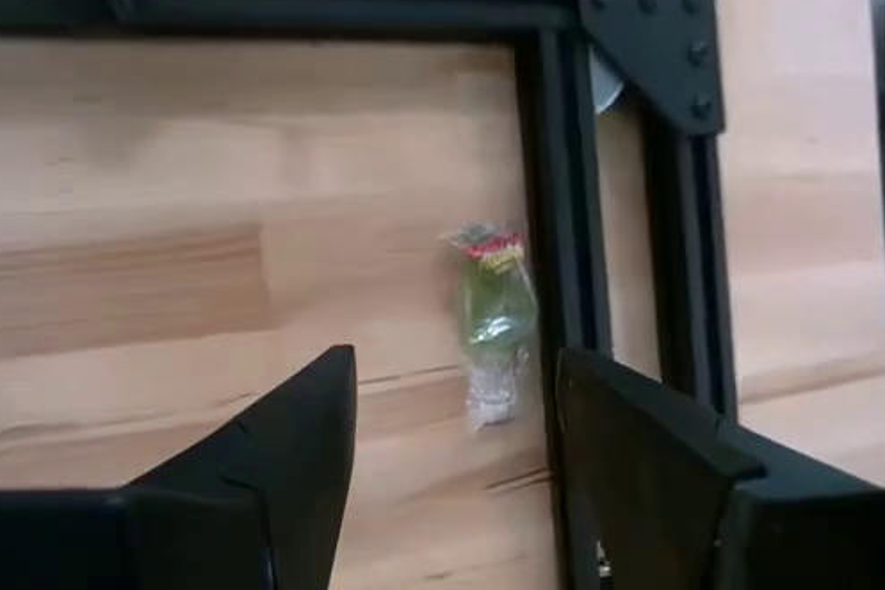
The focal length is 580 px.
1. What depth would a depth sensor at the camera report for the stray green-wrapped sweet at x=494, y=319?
22.1 cm.
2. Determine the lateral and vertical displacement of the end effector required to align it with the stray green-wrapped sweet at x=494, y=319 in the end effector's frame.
2.0 cm to the right, 4.0 cm down.
